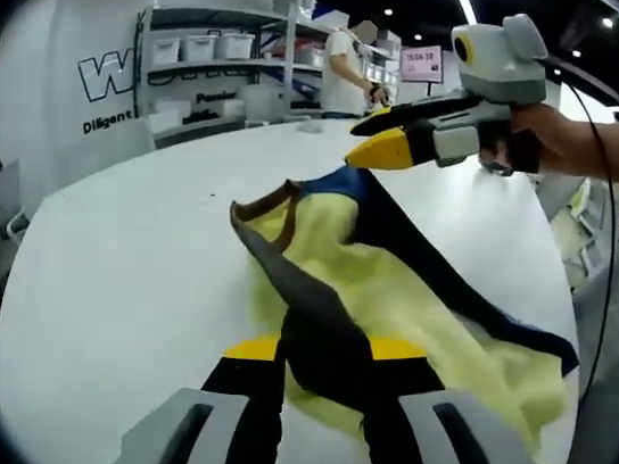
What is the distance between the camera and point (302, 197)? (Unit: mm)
around 270 millimeters

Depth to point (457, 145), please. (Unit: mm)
around 135 millimeters

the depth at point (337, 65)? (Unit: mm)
around 1257 millimeters

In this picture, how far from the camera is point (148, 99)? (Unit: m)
around 1.745 meters

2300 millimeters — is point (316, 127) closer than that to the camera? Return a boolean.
true

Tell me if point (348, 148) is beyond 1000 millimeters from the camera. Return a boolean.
false

